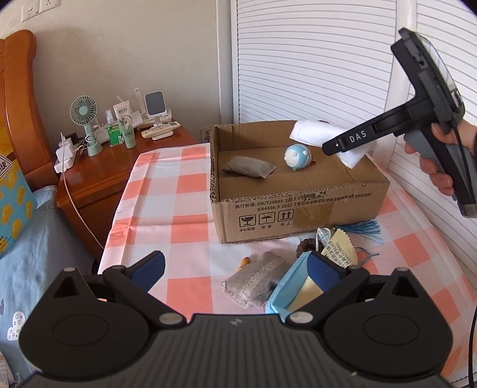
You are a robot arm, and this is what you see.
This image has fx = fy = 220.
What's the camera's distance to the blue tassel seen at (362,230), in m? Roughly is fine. 0.30
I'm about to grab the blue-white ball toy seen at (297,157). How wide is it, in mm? 49
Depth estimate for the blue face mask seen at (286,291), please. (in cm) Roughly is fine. 21
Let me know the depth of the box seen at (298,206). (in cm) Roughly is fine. 26
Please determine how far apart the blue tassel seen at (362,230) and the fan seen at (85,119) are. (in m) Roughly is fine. 0.82
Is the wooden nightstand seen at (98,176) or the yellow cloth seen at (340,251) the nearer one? yellow cloth
